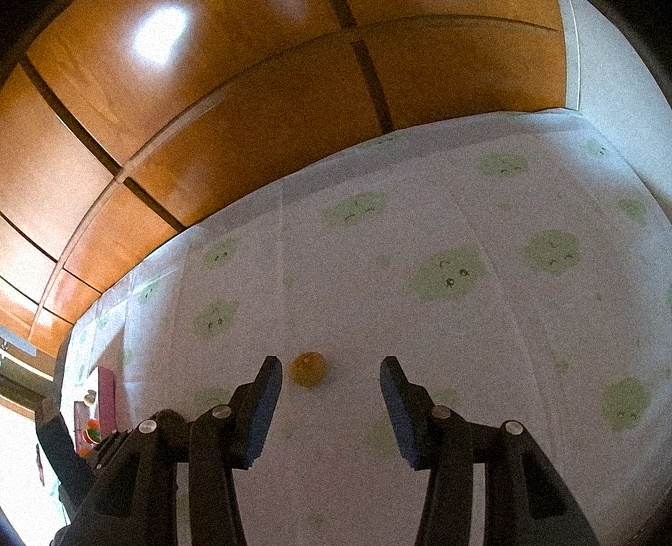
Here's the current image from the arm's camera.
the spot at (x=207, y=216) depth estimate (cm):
39.4
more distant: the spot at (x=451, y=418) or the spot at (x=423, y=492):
spot at (x=423, y=492)
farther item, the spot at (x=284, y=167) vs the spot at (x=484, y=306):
spot at (x=284, y=167)
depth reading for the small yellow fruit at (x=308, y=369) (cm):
17.7
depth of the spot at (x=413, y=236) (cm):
21.8
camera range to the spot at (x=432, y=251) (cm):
20.5
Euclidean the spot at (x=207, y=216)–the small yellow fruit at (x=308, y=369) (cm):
34.6
